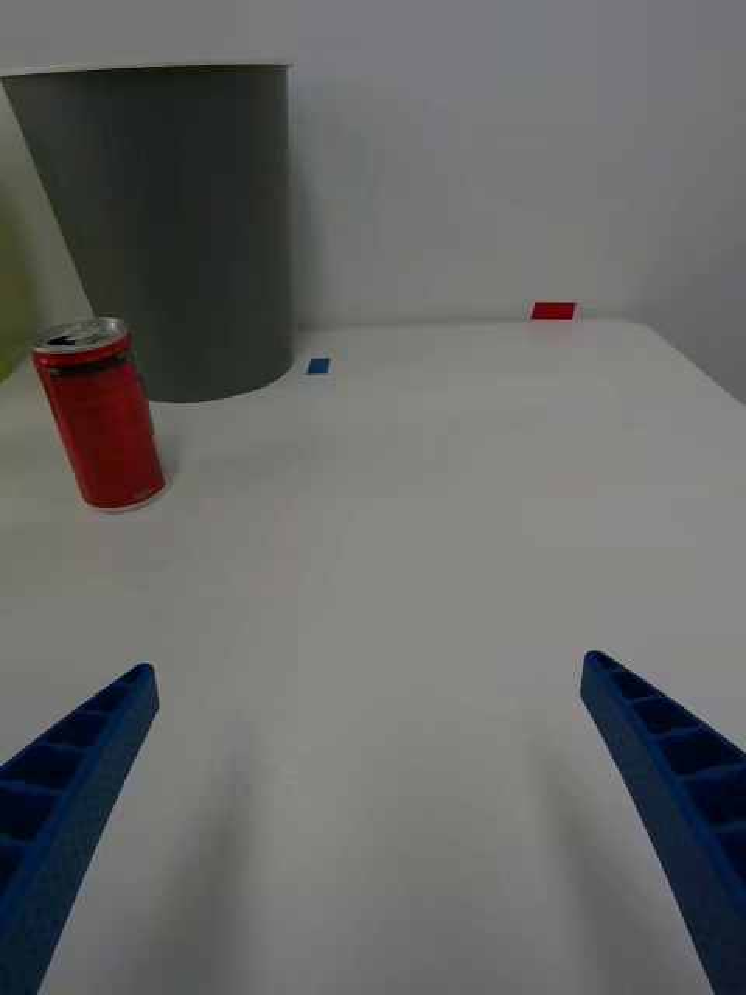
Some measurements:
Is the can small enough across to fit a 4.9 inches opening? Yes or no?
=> yes
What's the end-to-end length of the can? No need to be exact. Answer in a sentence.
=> In the real world, the longest dimension of the can is about 4 inches.
